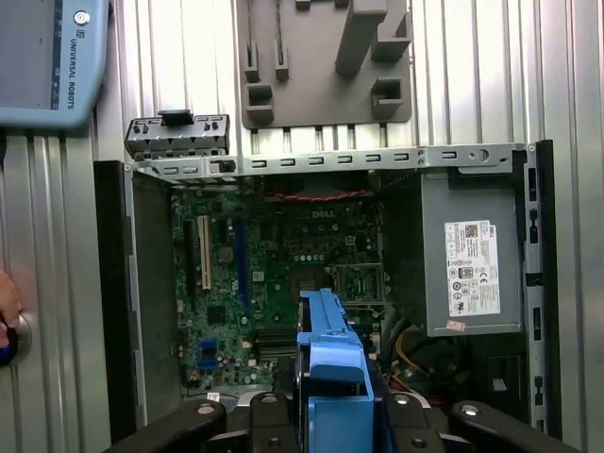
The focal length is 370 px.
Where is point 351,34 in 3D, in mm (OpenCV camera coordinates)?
(48, -190, 357)

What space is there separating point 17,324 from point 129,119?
28.3cm

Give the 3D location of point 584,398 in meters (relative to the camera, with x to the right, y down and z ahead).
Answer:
(0.356, 0.210, 0.465)

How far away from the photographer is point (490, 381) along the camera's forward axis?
0.310m

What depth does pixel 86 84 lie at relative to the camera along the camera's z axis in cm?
41.9

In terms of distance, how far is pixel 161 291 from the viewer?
0.383 metres

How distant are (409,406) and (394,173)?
232mm

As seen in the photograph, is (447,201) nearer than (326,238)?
Yes

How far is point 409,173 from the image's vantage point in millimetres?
322

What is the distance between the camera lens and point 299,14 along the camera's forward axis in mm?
447

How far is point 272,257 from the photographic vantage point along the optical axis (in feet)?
1.451

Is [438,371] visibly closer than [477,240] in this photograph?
No

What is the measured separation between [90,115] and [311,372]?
0.458 m

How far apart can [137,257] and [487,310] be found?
0.944 feet

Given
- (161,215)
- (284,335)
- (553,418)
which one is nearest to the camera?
(553,418)

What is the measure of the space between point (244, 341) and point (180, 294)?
9.4 centimetres

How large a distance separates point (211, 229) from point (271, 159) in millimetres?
181

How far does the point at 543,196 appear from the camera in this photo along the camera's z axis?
293 mm

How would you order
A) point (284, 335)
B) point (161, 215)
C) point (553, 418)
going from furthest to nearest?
point (284, 335) > point (161, 215) > point (553, 418)

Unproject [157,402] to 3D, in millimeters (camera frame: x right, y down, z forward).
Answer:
(-131, 155, 335)

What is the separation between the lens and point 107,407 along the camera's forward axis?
0.466 m

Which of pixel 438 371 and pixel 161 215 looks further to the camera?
pixel 438 371

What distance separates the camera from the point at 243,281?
44.0 cm
